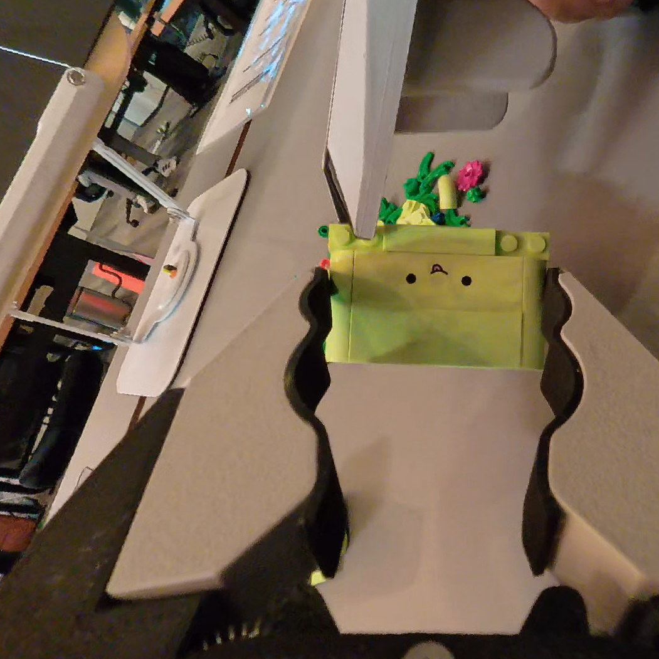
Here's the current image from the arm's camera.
> Which of the spot at pixel (275, 99) and the spot at pixel (467, 246) is the camera farther from? Answer in a sentence.
Comparing the spot at pixel (467, 246) and the spot at pixel (275, 99), the more distant object is the spot at pixel (275, 99).
> Next, the distance between the spot at pixel (502, 100) and the spot at pixel (194, 658). [centimeters] Answer in a sentence.
The Euclidean distance from the spot at pixel (502, 100) to the spot at pixel (194, 658) measures 17.5 cm.
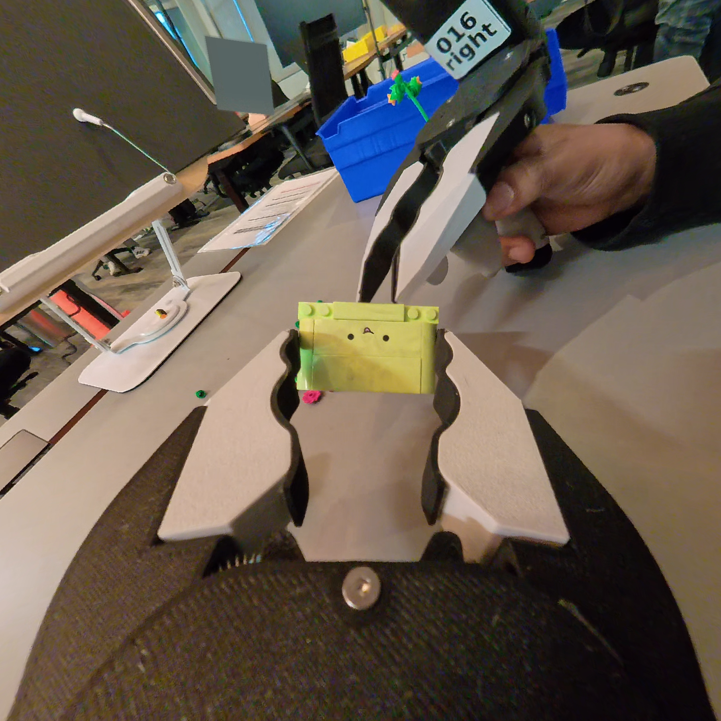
> Which of the spot at pixel (152, 141) and the spot at pixel (587, 366) is the camera farther from? Answer in a sentence.
Comparing the spot at pixel (587, 366) and the spot at pixel (152, 141), the more distant object is the spot at pixel (152, 141).
> Next, the distance between the table @ (606, 400) and the spot at pixel (18, 40). [centimeters] Answer in a sentence.
The Euclidean distance from the table @ (606, 400) to the spot at pixel (18, 40) measures 56.3 cm.
